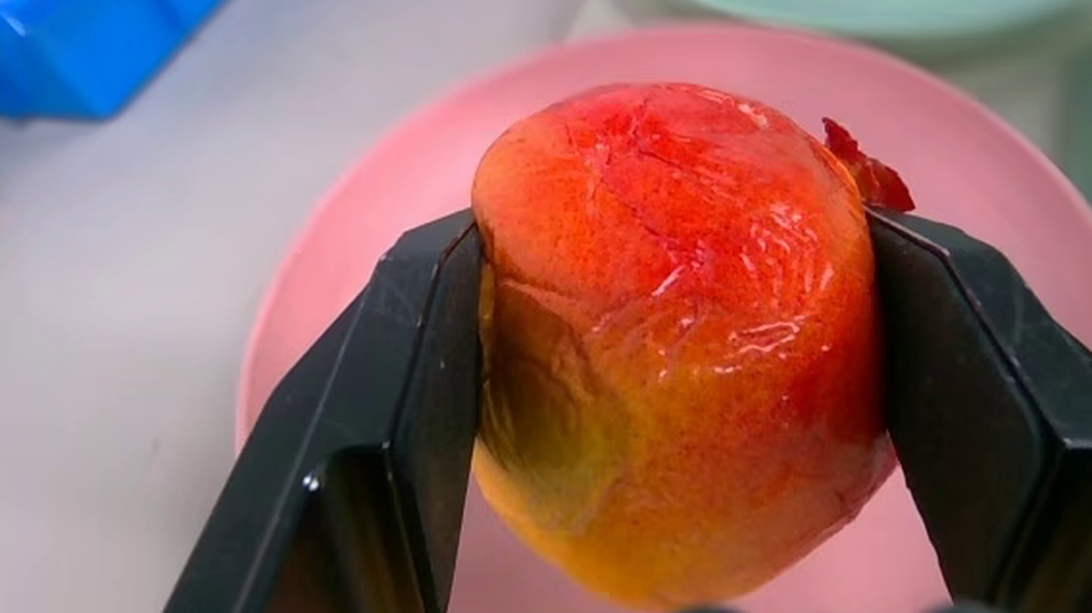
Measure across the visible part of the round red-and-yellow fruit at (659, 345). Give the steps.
Actual span ≈ 4.6 cm
Opposite edges: (486, 364), (876, 323)
Span in the image = √((876 − 486)² + (364 − 323)²) = 392 px
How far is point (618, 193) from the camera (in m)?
0.087
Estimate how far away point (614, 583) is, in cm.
8.6
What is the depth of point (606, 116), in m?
0.097
